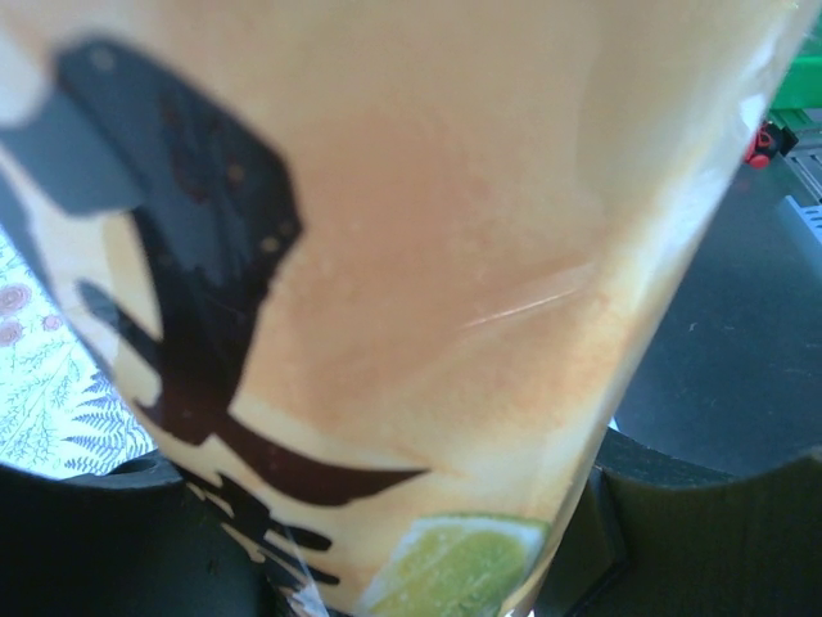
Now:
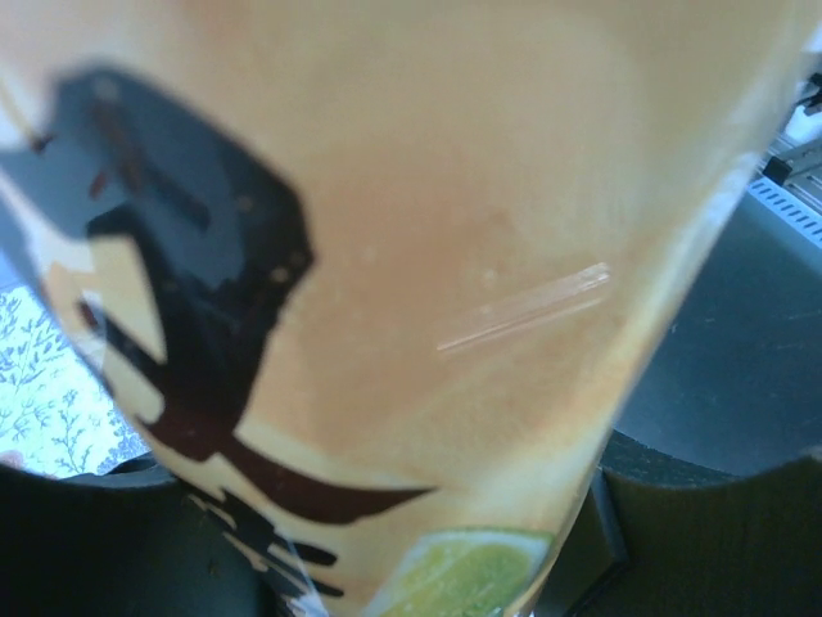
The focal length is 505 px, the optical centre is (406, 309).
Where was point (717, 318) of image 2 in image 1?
[735, 328]
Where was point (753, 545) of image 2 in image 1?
on the gripper
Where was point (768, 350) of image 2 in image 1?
[777, 370]
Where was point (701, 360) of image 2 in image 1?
[710, 364]
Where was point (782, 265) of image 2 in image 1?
[812, 294]
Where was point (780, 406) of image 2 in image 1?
[773, 424]
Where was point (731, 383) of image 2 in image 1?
[733, 392]
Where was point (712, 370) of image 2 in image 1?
[717, 376]
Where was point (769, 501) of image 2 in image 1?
on the gripper
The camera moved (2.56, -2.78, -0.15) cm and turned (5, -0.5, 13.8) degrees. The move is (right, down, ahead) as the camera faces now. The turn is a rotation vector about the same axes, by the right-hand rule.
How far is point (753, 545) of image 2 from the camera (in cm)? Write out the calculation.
Match in image 1: it moves with the camera, so can't triangulate
Depth by eye ≈ 4.6 cm
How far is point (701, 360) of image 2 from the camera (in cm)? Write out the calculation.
Match in image 1: (710, 364)
Lens distortion: small
Corrected for the turn = (710, 364) rotated by (-5, 0.5, -13.8) degrees = (728, 333)
Parallax in x = 728 - 701 = 27 px
Pixels from centre = 728 - 406 = 322 px
Depth = (focal length * move right - pixels from centre * move ahead) / parallax = (505 * 2.56 - 322 * (-0.15)) / 27 = (1292.8 - (-48.3)) / 27 = 1341.1 / 27 = 49.7 cm
